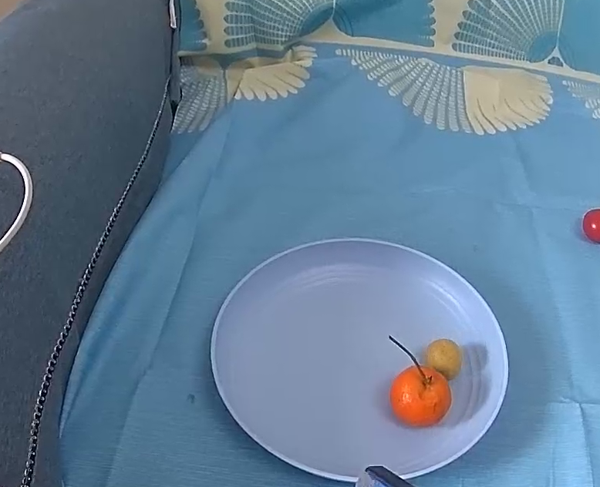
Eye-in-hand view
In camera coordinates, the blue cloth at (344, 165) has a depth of fifty-four centimetres.
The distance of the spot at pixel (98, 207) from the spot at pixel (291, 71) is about thirty-two centimetres.
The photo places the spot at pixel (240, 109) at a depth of sixty-one centimetres.
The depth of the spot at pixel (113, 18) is fifty-four centimetres.
